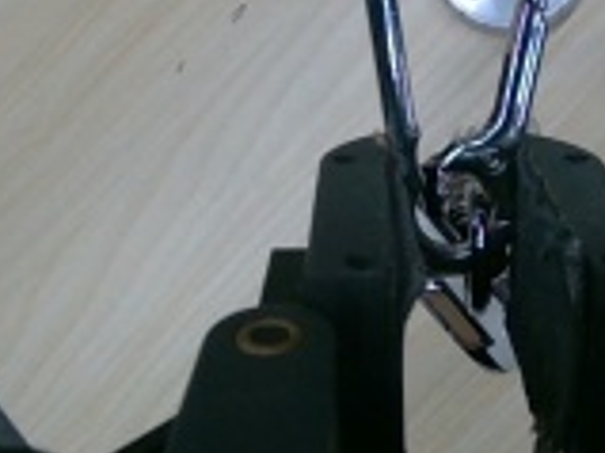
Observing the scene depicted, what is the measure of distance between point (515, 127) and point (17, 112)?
0.998 ft

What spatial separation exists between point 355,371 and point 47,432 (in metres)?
0.318

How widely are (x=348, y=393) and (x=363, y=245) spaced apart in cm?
1.4

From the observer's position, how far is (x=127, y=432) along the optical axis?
360 mm

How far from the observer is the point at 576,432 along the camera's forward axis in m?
0.080

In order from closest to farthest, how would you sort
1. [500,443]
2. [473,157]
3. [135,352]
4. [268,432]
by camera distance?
[268,432]
[473,157]
[500,443]
[135,352]

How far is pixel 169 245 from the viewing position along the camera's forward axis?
0.351 meters

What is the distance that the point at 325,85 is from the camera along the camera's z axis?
0.330 meters

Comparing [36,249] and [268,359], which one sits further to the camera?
[36,249]

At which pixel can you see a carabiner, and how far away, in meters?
(454, 20), 0.315 meters

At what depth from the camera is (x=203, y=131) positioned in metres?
0.344

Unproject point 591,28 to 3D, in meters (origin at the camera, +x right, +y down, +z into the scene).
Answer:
(0.111, -0.076, 0.302)

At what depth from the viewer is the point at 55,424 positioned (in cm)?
36.9

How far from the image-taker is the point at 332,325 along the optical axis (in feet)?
0.247

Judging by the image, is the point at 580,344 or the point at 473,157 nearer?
the point at 580,344

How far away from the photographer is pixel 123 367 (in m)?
0.359

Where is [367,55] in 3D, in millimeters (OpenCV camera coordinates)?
(26, -69, 325)

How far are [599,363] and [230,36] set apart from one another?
0.284m
